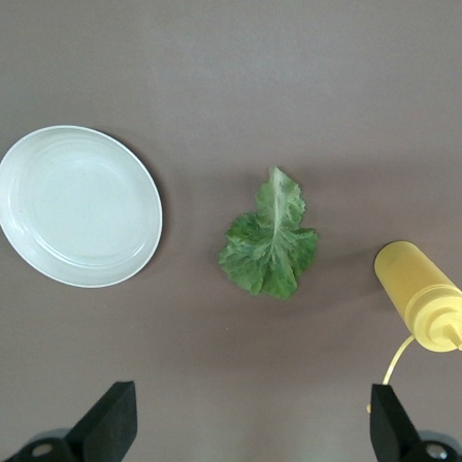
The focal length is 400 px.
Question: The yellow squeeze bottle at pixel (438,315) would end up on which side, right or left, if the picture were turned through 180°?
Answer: left

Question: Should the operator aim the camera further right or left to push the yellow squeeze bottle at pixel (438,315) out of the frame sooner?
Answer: left

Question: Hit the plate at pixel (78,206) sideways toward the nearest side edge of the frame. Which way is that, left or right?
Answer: left

